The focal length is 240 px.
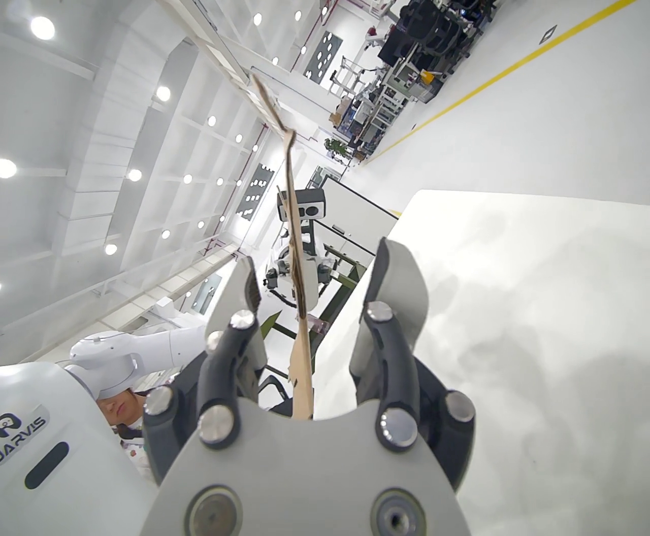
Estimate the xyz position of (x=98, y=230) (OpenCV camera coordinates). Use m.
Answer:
(-3.962, -0.412, 4.189)

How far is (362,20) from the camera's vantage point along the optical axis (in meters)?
5.487

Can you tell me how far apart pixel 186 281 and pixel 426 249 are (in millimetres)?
6578

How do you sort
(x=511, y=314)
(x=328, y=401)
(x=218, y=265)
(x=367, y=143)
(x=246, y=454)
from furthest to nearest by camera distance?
1. (x=218, y=265)
2. (x=367, y=143)
3. (x=328, y=401)
4. (x=511, y=314)
5. (x=246, y=454)

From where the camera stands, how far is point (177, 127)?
4.548 m

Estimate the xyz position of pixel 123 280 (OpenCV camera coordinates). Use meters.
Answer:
(-4.160, 0.577, 5.031)

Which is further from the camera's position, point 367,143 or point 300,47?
point 300,47

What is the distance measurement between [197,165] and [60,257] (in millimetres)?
3145

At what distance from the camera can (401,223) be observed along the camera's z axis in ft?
2.038

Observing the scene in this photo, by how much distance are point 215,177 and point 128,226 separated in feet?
7.860

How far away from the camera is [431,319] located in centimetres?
35.3

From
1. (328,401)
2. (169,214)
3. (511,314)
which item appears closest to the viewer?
(511,314)

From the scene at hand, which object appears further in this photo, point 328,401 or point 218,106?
point 218,106

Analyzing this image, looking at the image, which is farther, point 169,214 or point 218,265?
point 218,265

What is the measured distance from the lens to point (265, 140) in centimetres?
670.1

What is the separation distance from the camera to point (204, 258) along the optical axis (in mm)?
6690

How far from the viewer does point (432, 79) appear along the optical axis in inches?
110.74

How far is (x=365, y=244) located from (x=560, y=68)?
56.45 inches

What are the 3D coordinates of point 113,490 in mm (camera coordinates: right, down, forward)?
(-323, 377, 332)

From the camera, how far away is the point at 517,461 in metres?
0.166

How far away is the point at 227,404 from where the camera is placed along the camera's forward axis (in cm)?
6.1

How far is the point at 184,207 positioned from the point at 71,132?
8.679 feet

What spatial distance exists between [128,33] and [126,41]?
10.4 cm
